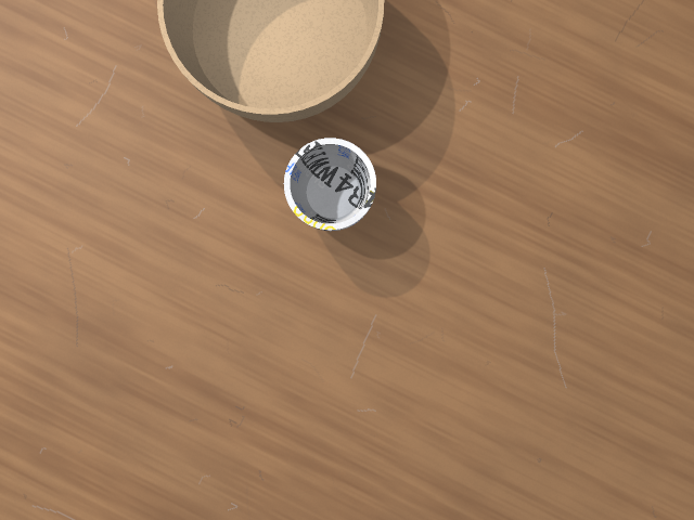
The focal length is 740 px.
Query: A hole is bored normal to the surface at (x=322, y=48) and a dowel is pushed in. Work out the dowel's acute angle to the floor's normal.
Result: 0°
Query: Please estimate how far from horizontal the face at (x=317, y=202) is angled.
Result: 1°
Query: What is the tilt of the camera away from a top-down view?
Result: 3°
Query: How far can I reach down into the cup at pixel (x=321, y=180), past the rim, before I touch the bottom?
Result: 3 centimetres
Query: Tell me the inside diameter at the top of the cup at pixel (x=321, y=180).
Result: 4 centimetres
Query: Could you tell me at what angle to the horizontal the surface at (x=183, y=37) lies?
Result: 77°
